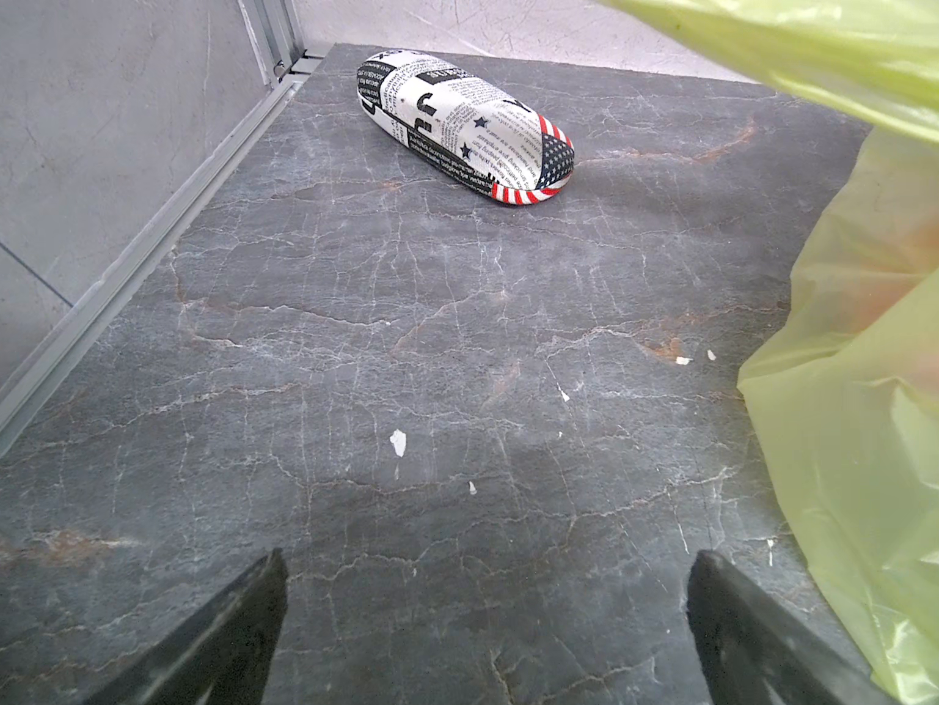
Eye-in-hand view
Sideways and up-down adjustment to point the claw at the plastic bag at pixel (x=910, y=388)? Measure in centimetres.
11.5 centimeters to the right, then 2.9 centimeters up
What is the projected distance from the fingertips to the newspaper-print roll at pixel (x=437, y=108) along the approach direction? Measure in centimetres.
19.8 centimeters
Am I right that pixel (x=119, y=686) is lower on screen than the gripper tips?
yes
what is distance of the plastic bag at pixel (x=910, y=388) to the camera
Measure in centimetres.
11.1 centimeters
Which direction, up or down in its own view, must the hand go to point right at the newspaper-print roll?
up
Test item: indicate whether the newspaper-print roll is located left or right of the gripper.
left
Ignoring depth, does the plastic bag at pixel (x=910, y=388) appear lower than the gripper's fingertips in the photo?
no
